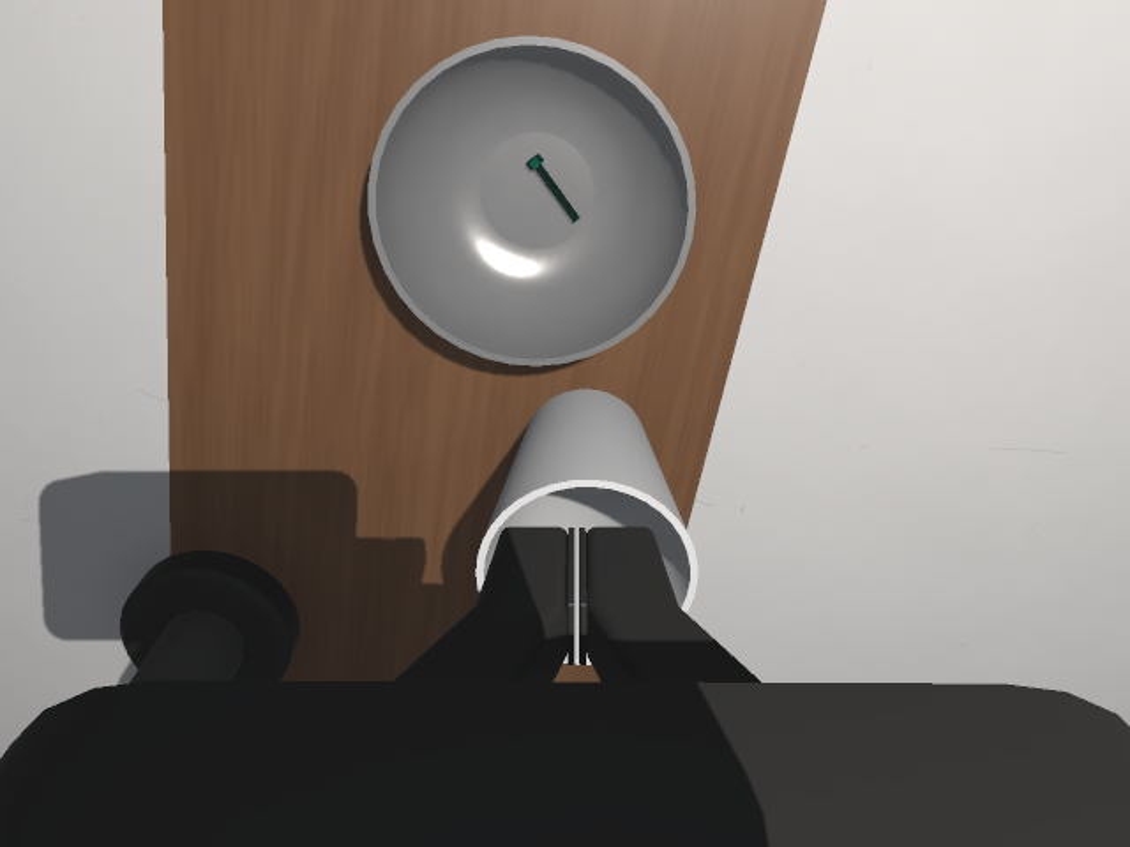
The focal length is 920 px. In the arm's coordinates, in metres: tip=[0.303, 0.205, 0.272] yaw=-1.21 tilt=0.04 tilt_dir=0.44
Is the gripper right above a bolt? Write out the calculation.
Bolt: at (551, 186)
Spot straight below the gripper: (579, 180)
Gap right in the image ≈ -0.012 m
Gap up in the image ≈ -0.002 m
Image right, in the arm's axes = (cos(yaw), sin(yaw)) = (cos(-1.21), sin(-1.21)) = (0.353, -0.936)
Image up, in the arm's axes = (-sin(yaw), cos(yaw)) = (0.936, 0.353)
Move = gap right × image right + gap up × image up = -0.012 × (0.353, -0.936) + (-0.002) × (0.936, 0.353) = (-0.006, 0.011) m
New position = tip + move = (0.303, 0.205) + (-0.006, 0.011) = (0.297, 0.216) m
Distance to move = √((-0.006)² + 0.011²) = 0.013 m
Lined up (within 0.02 m)? 0.013 < 0.02, so yes
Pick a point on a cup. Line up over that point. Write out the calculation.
Cup: at (592, 456)
Spot straight below the gripper: (579, 180)
Gap right in the image ≈ 0.005 m
Gap up in the image ≈ -0.089 m
Image right, in the arm's axes = (cos(yaw), sin(yaw)) = (cos(-1.21), sin(-1.21)) = (0.353, -0.936)
Image up, in the arm's axes = (-sin(yaw), cos(yaw)) = (0.936, 0.353)
Move = gap right × image right + gap up × image up = 0.005 × (0.353, -0.936) + (-0.089) × (0.936, 0.353) = (-0.082, -0.036) m
New position = tip + move = (0.303, 0.205) + (-0.082, -0.036) = (0.221, 0.169) m
Distance to move = √((-0.082)² + (-0.036)²) = 0.090 m
Lined up to begin with (within 0.02 m)? 0.090 ≥ 0.02, so no
